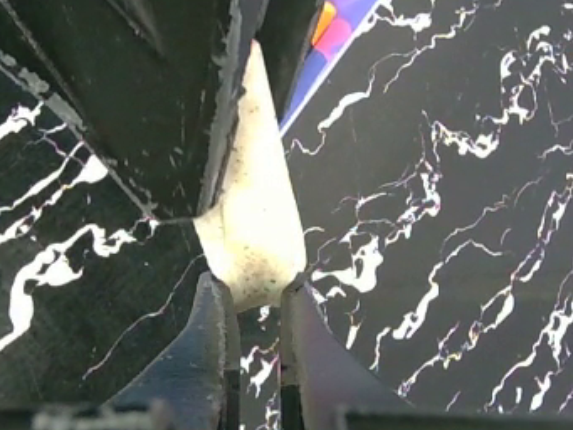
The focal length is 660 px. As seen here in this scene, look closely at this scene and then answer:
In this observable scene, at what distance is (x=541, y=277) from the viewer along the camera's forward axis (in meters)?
0.524

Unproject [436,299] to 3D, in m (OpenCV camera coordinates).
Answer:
(0.106, 0.060, 0.473)

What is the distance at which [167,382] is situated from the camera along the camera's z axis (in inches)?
3.43

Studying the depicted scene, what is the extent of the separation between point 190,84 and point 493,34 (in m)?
0.491

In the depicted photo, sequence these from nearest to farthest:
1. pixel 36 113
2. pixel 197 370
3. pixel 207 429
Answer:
pixel 207 429 < pixel 197 370 < pixel 36 113

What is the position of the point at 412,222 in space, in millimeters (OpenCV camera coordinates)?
(89, 5, 471)

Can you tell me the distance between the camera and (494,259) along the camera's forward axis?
0.503 metres

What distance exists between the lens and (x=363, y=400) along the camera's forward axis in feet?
0.266

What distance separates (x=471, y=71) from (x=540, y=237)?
143 mm

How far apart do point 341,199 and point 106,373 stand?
18.8 centimetres

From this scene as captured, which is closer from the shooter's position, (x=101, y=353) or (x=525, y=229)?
(x=101, y=353)

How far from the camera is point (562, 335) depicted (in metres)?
0.528

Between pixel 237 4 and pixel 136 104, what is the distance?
0.027 meters

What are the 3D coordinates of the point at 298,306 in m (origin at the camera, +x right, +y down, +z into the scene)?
(0.002, 0.017, 0.123)

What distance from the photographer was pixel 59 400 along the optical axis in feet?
1.145

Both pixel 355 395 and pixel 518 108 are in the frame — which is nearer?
pixel 355 395

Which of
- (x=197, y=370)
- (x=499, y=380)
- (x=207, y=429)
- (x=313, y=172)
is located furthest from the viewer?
(x=499, y=380)

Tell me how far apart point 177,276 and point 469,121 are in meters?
0.261

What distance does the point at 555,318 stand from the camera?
20.71 inches

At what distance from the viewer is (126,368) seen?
1.204ft

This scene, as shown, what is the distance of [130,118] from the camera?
0.331 ft

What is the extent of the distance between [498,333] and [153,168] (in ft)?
1.441

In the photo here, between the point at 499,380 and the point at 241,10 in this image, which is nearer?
the point at 241,10
